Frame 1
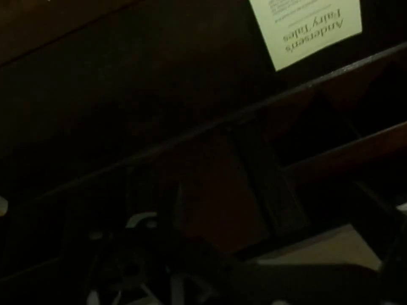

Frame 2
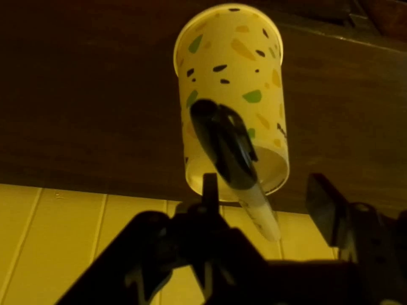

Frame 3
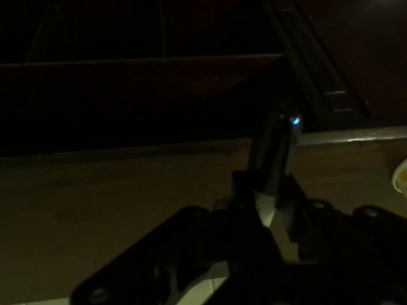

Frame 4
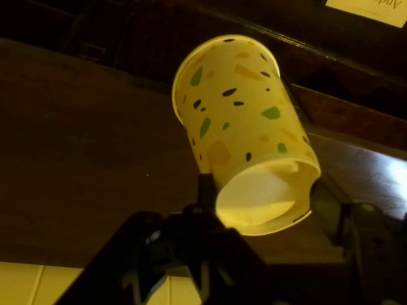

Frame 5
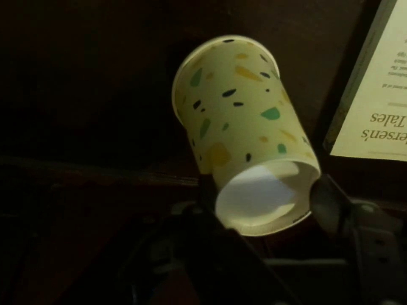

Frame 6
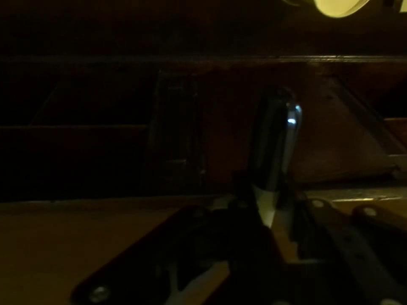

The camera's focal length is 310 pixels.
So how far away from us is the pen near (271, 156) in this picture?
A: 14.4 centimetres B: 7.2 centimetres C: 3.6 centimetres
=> A
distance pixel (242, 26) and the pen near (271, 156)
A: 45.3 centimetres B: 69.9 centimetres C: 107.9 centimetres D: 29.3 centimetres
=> D
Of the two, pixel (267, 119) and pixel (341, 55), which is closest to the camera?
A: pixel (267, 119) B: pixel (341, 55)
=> A
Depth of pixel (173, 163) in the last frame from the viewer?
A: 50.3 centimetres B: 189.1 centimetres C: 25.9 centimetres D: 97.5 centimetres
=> C
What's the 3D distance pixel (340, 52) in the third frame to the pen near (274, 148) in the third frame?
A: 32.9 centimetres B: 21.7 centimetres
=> B
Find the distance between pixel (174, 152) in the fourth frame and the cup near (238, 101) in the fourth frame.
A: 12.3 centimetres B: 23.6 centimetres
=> A
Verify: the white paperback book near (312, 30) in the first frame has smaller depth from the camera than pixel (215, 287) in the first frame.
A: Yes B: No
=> B
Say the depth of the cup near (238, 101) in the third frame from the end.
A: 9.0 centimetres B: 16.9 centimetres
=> B
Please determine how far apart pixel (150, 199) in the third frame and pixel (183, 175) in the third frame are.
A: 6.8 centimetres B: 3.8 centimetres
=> B
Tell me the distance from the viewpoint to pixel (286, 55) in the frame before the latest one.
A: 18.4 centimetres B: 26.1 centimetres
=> B
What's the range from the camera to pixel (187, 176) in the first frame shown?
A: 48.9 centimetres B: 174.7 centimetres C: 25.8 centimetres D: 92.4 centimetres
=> A
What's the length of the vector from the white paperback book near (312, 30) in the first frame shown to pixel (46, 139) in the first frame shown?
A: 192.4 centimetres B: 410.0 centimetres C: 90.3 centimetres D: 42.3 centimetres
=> D
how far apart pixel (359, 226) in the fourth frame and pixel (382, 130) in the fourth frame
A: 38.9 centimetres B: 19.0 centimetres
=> A
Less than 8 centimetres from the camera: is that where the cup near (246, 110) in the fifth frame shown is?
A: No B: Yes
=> A
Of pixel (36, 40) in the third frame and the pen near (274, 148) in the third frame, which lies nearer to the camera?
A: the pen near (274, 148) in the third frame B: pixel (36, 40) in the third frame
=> A
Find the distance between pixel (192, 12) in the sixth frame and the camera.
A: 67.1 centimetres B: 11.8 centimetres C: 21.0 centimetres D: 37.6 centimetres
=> D
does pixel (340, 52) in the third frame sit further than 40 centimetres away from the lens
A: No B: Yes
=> A
